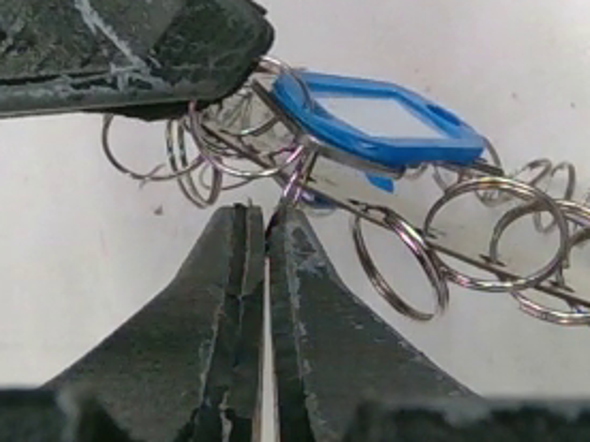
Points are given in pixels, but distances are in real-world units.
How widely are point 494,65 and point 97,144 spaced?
192 mm

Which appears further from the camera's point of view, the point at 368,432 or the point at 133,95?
the point at 133,95

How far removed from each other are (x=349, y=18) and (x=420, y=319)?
11.2 centimetres

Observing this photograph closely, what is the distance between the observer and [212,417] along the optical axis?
70 millimetres

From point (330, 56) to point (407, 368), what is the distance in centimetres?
26.7

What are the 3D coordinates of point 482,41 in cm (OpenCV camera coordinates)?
(6.2, -6.0, 30.6)

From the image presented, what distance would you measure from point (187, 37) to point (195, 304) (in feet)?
0.128

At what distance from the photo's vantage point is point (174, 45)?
12.1 cm

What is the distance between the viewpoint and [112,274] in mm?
408

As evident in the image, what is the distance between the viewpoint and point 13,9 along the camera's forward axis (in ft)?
0.402

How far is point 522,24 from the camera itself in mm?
297

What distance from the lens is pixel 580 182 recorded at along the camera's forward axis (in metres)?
0.287

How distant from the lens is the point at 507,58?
0.301 metres

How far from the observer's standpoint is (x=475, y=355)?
12.11 inches

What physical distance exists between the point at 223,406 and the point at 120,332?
0.024 metres

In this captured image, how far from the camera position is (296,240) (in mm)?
125

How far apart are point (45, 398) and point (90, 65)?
93 millimetres

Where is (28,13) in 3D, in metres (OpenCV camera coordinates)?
(-0.036, -0.028, 0.122)

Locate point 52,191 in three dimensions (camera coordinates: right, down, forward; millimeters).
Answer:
(-114, -14, 433)
